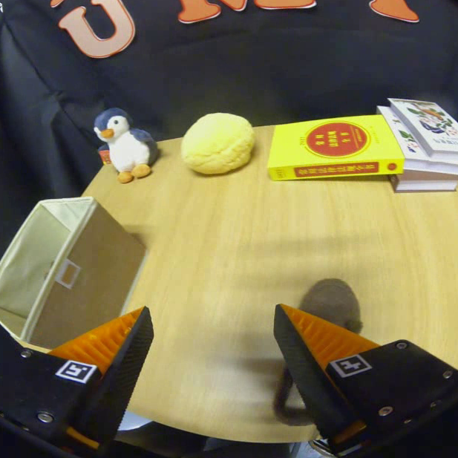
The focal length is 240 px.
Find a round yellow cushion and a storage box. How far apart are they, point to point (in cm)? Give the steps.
Round yellow cushion: at (220, 136), depth: about 47.0 cm
Storage box: at (64, 277), depth: about 27.3 cm
Offset in the image plane: about 34.8 cm
Depth offset = 47.0 - 27.3 = 19.7 cm
Straight-line distance = sqrt(offset in the image plane^2 + depth offset^2) = sqrt(34.8^2 + 19.7^2) = 40.0 cm
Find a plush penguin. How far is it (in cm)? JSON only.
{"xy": [133, 149], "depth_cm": 60.2}
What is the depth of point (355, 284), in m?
0.282
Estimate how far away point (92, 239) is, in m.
0.330
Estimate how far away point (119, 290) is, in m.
0.378
